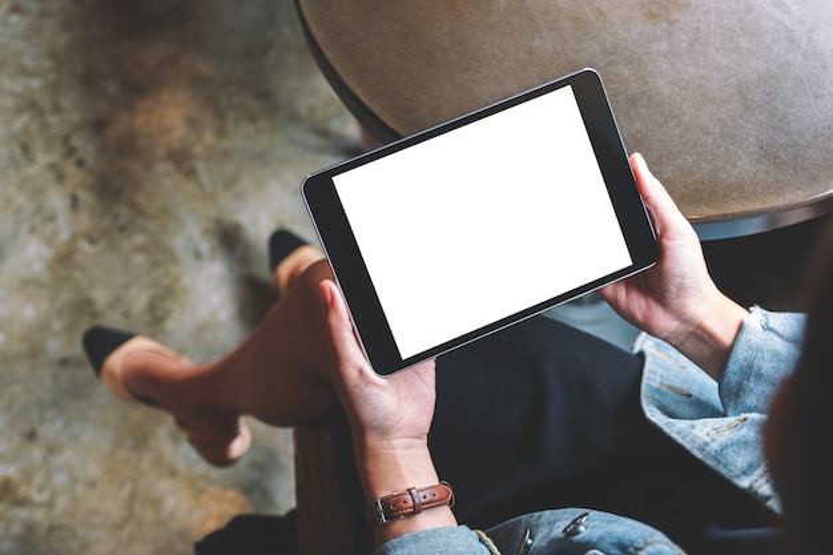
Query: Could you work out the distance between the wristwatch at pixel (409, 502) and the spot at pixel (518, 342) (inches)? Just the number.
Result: 6.2
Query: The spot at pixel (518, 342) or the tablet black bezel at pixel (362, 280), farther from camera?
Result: spot at pixel (518, 342)
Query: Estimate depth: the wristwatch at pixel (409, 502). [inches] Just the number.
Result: 30.1
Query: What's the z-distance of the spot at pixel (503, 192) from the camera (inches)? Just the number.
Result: 29.6
